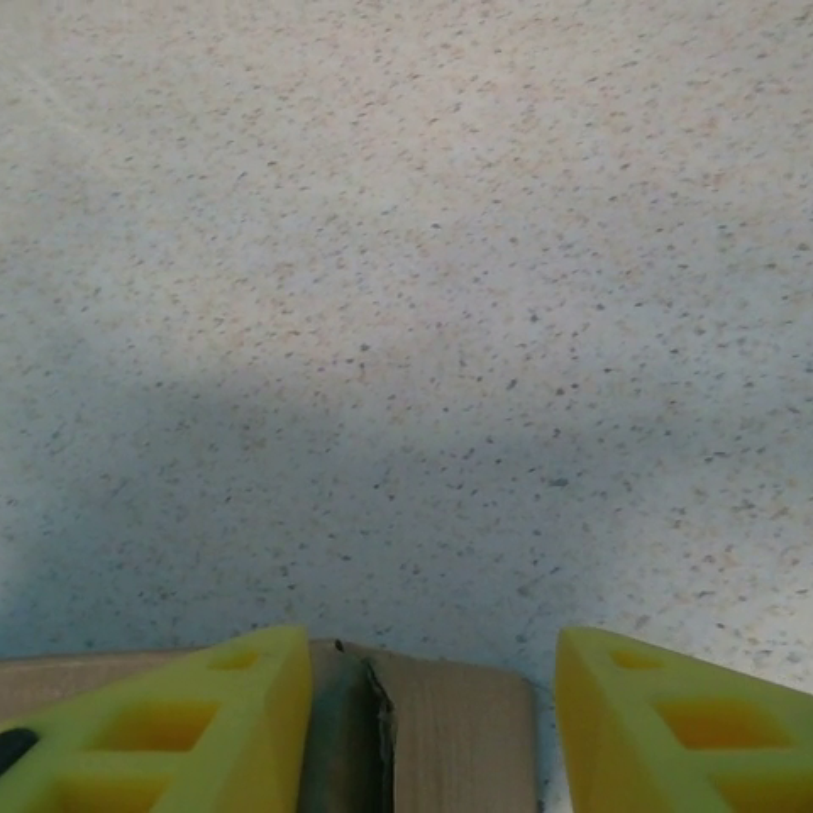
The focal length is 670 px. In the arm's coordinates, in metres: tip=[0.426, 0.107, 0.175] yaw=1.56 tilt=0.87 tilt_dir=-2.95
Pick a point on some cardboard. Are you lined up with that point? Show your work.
Cardboard: pixel (410, 735)
Spot straight below the gripper: (539, 673)
Offset right in the image ≈ -0.007 m
Offset up in the image ≈ -0.011 m
Image right, in the arm's axes = (cos(yaw), sin(yaw)) = (cos(1.56), sin(1.56)) = (0.011, 1.000)
Image up, in the arm's axes = (-sin(yaw), cos(yaw)) = (-1.000, 0.011)
Move = offset right × image right + offset up × image up = -0.007 × (0.011, 1.000) + (-0.011) × (-1.000, 0.011) = (0.011, -0.007) m
New position = tip + move = (0.426, 0.107) + (0.011, -0.007) = (0.437, 0.100) m
Distance to move = √(0.011² + (-0.007)²) = 0.013 m
Lined up (within 0.02 m)? 0.013 < 0.02, so yes
